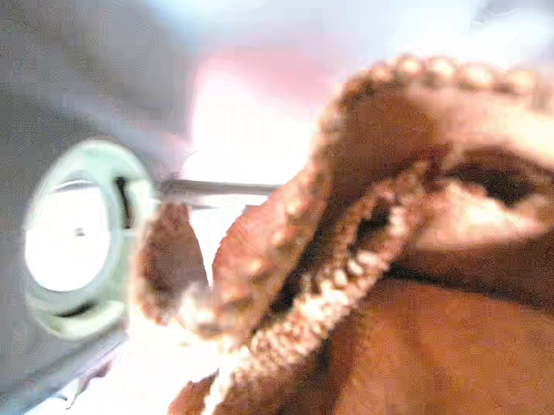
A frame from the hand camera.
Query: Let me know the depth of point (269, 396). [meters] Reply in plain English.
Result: Along the camera's viewing axis, point (269, 396) is 0.059 m out.
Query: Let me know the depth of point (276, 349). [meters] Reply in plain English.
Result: Along the camera's viewing axis, point (276, 349) is 0.056 m out.
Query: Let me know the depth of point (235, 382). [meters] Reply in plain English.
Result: Along the camera's viewing axis, point (235, 382) is 0.056 m out.
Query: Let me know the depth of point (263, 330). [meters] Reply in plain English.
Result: Along the camera's viewing axis, point (263, 330) is 0.054 m out.
